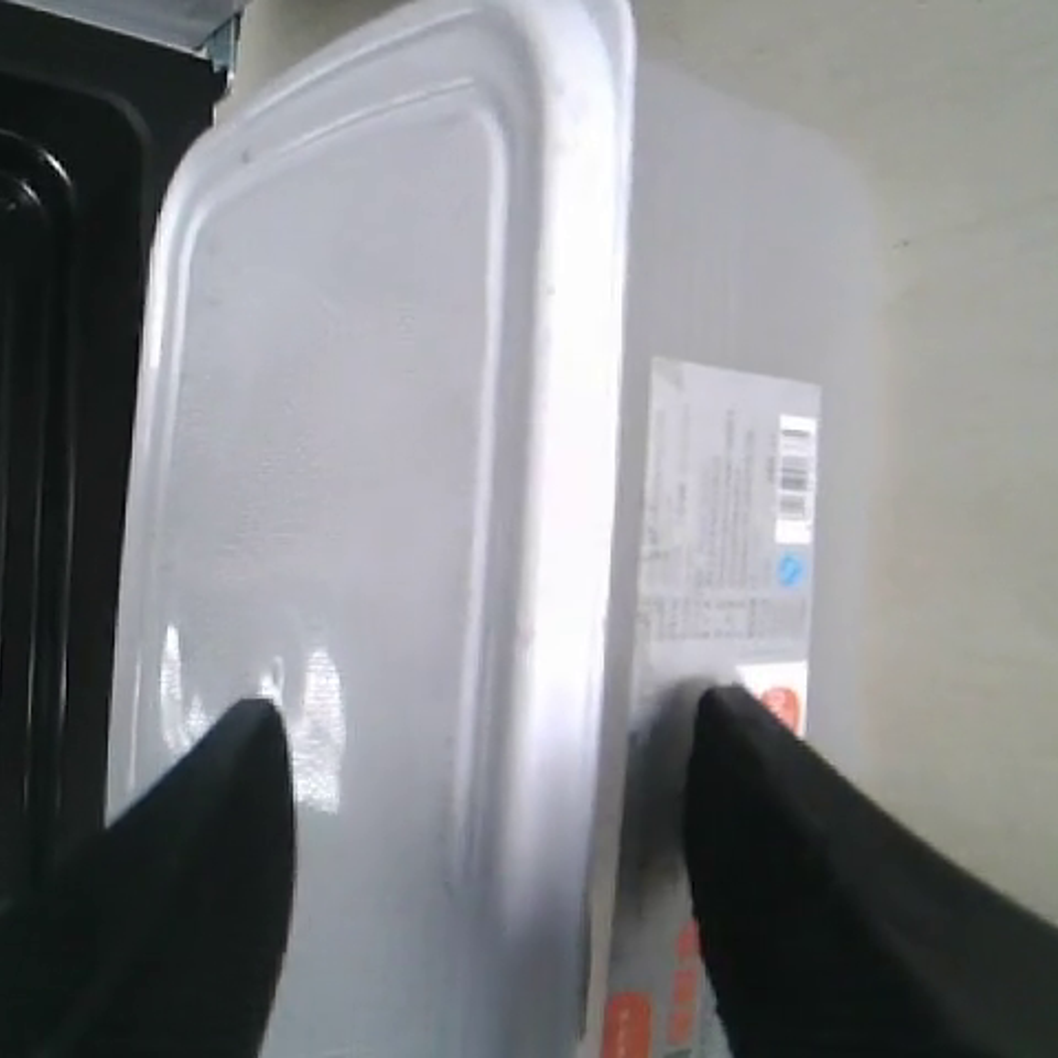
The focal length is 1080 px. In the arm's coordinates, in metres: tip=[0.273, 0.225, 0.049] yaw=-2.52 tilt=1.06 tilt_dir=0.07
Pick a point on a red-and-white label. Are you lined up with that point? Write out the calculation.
Red-and-white label: pixel (730, 552)
Where the gripper would land, going straight down: (495, 790)
Offset right in the picture ≈ 0.008 m
Offset up in the picture ≈ 0.027 m
Picture right, in the arm's axes = (cos(yaw), sin(yaw)) = (cos(-2.52), sin(-2.52)) = (-0.813, -0.582)
Picture up, in the arm's axes = (-sin(yaw), cos(yaw)) = (0.582, -0.813)
Move = offset right × picture right + offset up × picture up = 0.008 × (-0.813, -0.582) + 0.027 × (0.582, -0.813) = (0.009, -0.027) m
Target = tip + move = (0.273, 0.225) + (0.009, -0.027) = (0.282, 0.198) m
Length of the move = √(0.009² + (-0.027)²) = 0.028 m
Lined up (within 0.02 m)? 0.028 ≥ 0.02, so no
